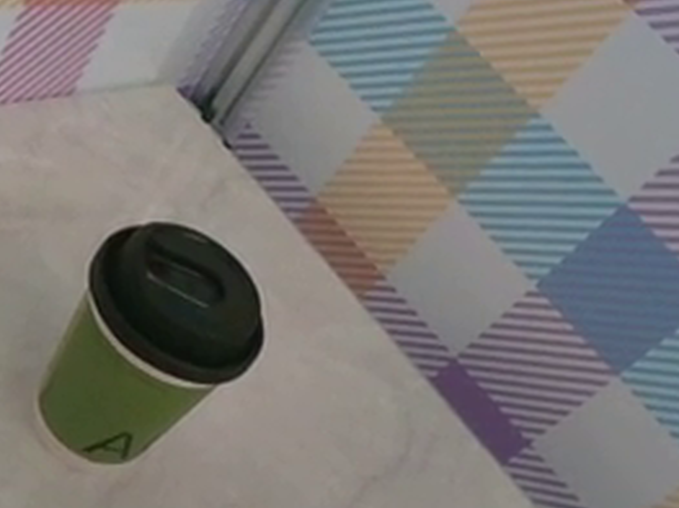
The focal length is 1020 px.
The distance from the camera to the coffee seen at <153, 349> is 43.7 cm.
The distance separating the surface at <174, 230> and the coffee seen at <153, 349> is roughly 6.7 cm.
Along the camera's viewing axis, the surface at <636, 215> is 73.6 cm out.
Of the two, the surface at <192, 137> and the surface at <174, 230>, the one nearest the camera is the surface at <174, 230>.
